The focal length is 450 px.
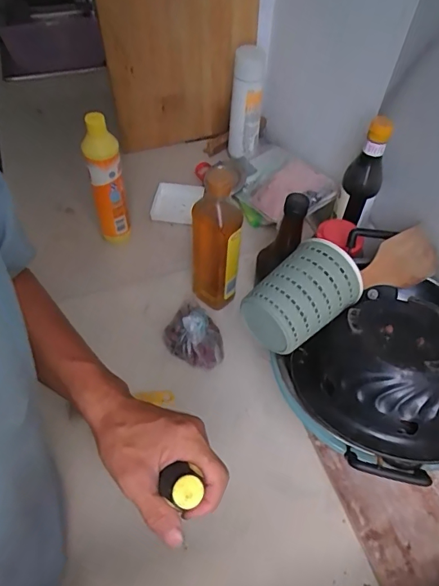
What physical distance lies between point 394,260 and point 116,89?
23.71 inches

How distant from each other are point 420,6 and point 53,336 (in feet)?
1.83

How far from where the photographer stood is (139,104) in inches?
33.61

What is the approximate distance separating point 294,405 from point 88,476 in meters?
0.27

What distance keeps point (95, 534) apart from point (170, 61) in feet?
2.58

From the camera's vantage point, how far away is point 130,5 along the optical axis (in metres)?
0.74

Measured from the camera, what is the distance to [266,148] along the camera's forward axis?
0.91 meters

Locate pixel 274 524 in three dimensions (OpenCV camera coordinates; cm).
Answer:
(6.8, 28.4, 54.5)

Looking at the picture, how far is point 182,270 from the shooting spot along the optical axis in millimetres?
789

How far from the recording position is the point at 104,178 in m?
0.67

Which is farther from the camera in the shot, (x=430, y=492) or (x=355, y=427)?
(x=430, y=492)

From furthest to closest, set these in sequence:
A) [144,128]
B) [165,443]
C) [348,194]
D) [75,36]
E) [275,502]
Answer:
[75,36]
[144,128]
[348,194]
[275,502]
[165,443]

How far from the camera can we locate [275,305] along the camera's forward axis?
47.7 centimetres

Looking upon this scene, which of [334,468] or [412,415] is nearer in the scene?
[412,415]

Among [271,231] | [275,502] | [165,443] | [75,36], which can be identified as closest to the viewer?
[165,443]

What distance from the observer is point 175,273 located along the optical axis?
788 mm

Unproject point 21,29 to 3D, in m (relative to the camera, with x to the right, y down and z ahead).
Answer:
(-0.499, -0.663, 1.119)

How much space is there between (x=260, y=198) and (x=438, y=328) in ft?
1.34

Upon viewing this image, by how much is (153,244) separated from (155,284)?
91mm

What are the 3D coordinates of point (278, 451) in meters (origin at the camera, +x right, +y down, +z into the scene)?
(0.078, 0.209, 0.590)

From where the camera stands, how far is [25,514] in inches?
14.06

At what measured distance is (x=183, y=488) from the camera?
0.33 metres
